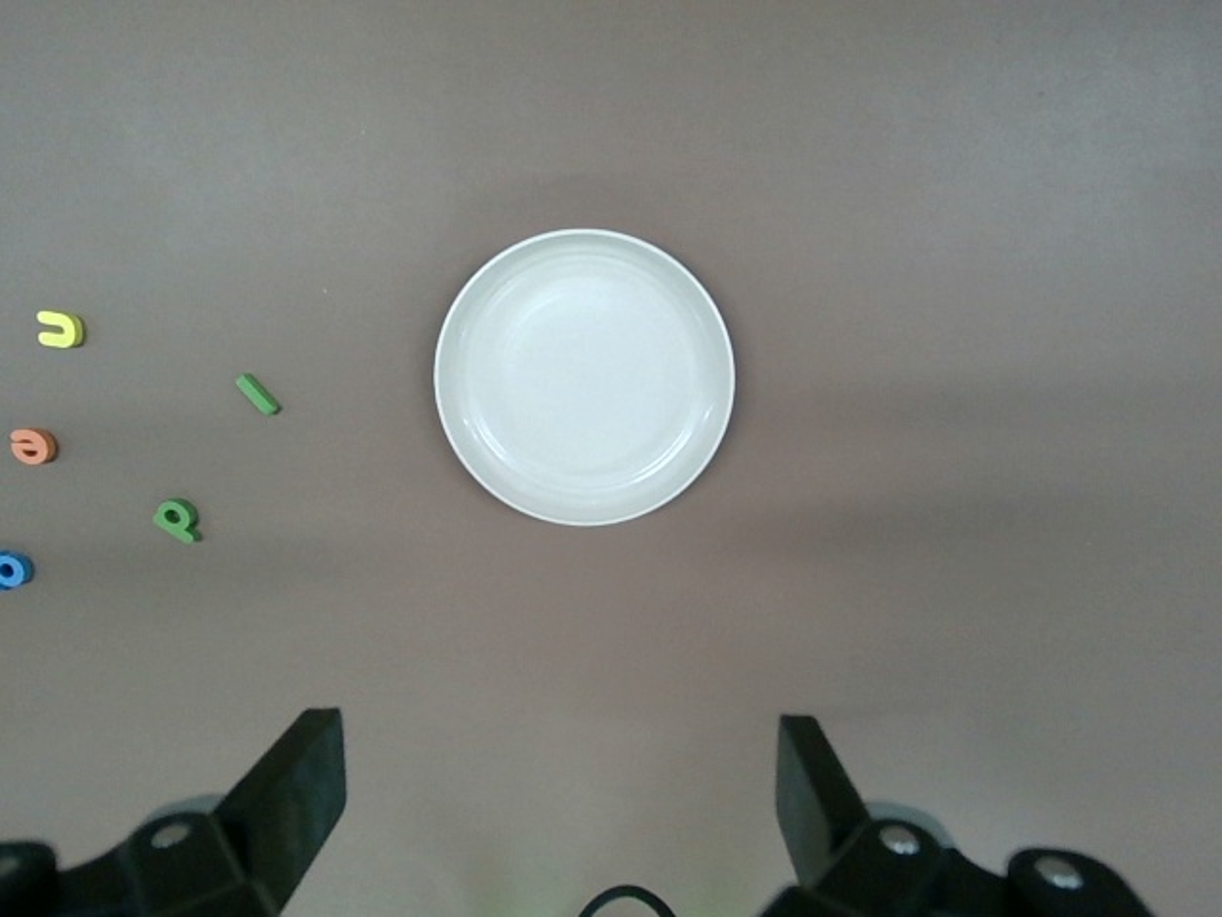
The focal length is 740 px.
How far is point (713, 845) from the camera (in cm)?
61.2
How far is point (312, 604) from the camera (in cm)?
56.0
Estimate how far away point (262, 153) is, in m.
0.475
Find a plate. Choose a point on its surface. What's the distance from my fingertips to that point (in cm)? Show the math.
Where the fingertips would meet: at (567, 730), depth ~ 16.4 cm
Plate: at (583, 371), depth ~ 50.9 cm
Ahead = object depth - fingertip depth = 50.9 - 16.4 = 34.5 cm
Right of the fingertips ~ -1.1 cm
Down from the fingertips ~ -12.1 cm
Total distance = sqrt(ahead**2 + right**2 + down**2) = sqrt(34.5**2 + (-1.1)**2 + (-12.1)**2) = 36.6 cm
